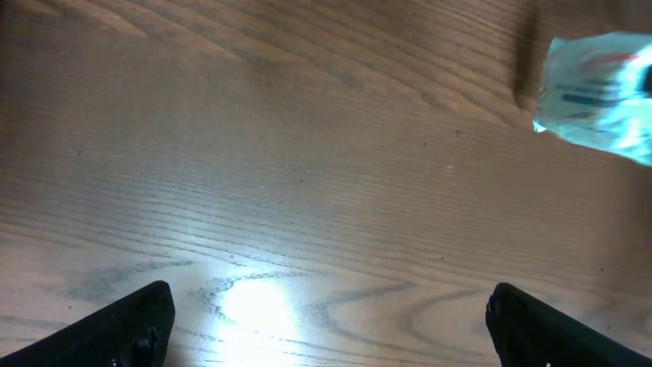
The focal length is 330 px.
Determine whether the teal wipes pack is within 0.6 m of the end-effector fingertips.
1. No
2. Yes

2

